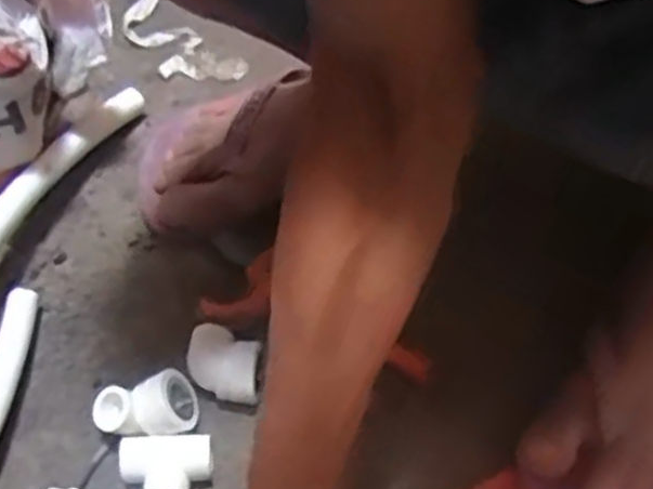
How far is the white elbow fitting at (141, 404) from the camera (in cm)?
52.0
